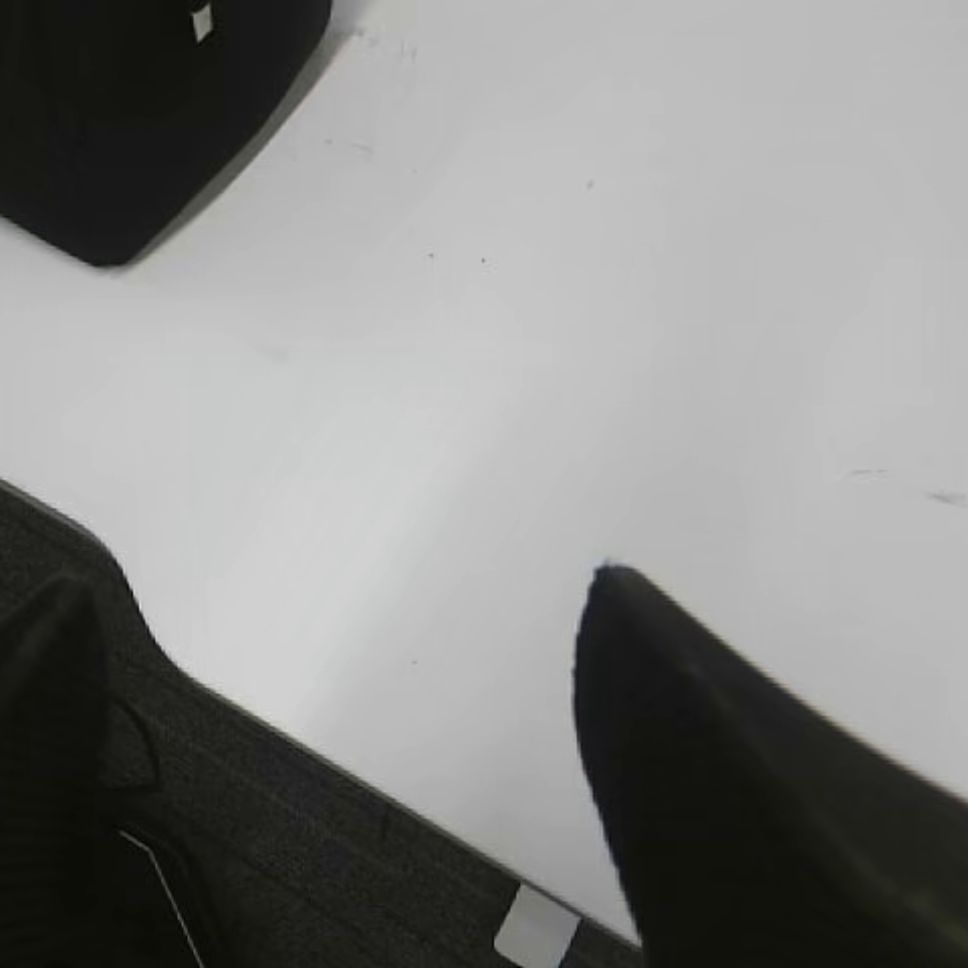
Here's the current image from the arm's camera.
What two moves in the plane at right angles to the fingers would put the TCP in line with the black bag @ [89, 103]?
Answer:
left 3.1in; up 1.6in
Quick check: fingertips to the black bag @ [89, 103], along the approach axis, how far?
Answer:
9.7in
